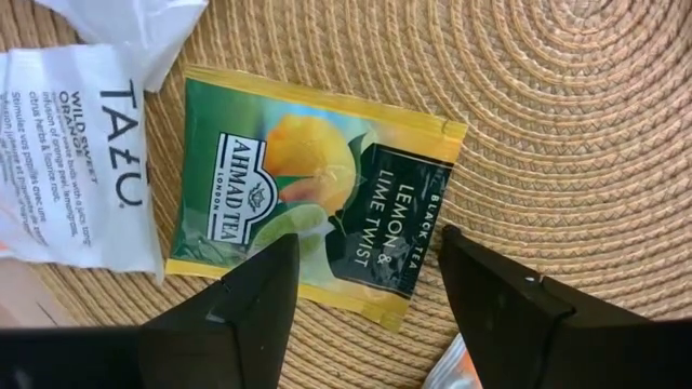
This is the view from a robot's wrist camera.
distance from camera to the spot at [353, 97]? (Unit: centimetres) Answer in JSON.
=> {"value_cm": 9.6}
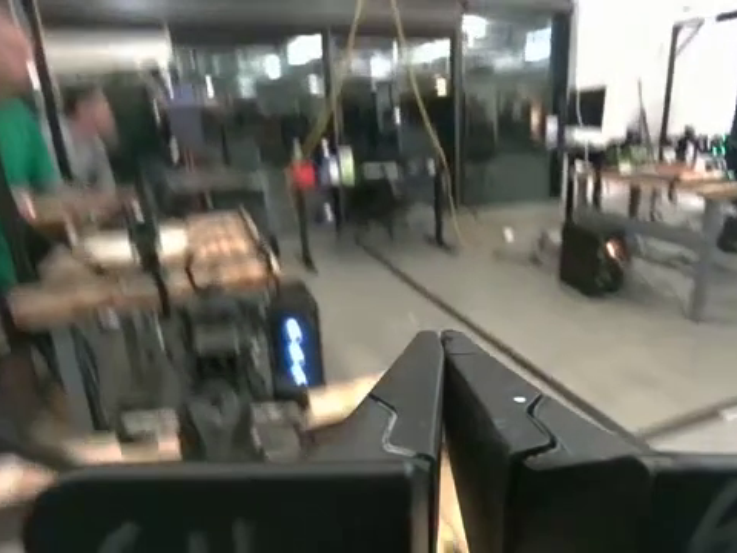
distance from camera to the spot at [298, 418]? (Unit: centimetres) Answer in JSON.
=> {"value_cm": 53.9}
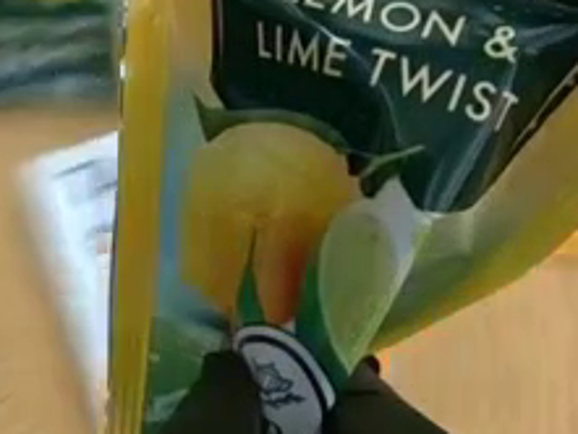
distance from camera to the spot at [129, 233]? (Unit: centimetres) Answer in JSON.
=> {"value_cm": 10.5}
